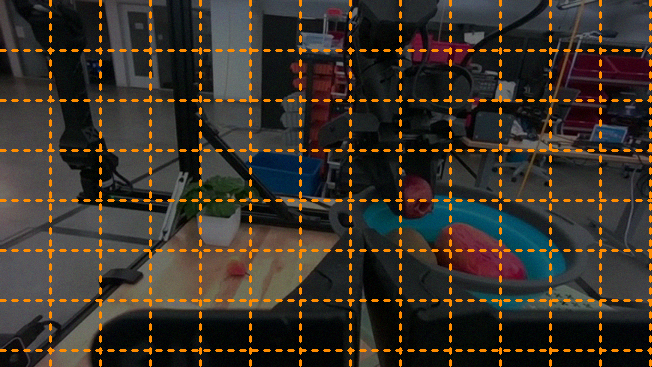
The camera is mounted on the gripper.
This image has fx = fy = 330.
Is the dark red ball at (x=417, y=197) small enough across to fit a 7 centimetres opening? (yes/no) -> Yes.
